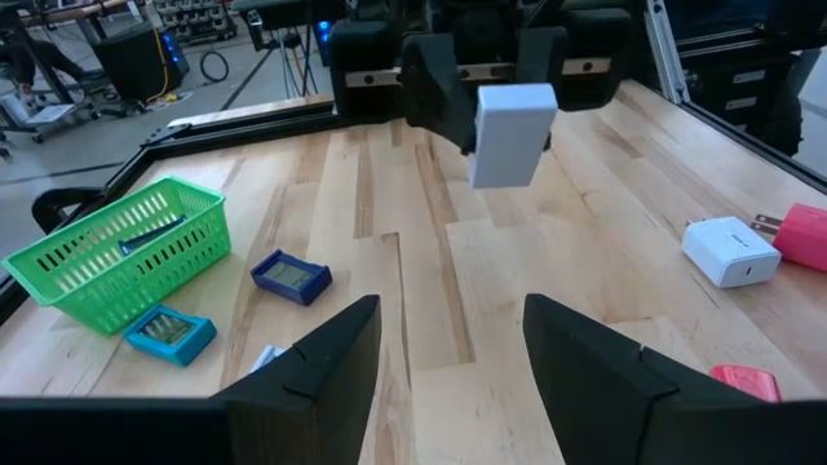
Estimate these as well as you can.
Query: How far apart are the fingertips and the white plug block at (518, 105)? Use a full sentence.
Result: Measured from the fingertips, the white plug block at (518, 105) is 0.105 m away.
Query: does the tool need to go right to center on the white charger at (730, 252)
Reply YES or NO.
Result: YES
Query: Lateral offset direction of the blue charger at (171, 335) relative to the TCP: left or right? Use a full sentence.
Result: Aligning the TCP with the blue charger at (171, 335) requires a shift to the left.
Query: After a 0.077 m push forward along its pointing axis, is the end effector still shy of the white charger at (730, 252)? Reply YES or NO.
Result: YES
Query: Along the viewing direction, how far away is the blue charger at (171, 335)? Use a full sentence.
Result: The blue charger at (171, 335) lies at roughly 0.314 m from the camera.
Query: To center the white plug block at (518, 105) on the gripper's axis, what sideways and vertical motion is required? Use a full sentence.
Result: Aligning the claw with the white plug block at (518, 105) in the end effector's frame takes 0.032 m right and 0.047 m up.
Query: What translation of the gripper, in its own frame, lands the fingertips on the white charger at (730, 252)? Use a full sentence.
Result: The TCP reaches the white charger at (730, 252) after a tool-frame translation of 0.199 m right, 0.049 m down and 0.161 m forward.
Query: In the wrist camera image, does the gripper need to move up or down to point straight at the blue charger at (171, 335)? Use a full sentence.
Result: Judging by the wrist camera, the tool tip reaches alignment with the blue charger at (171, 335) by moving down.
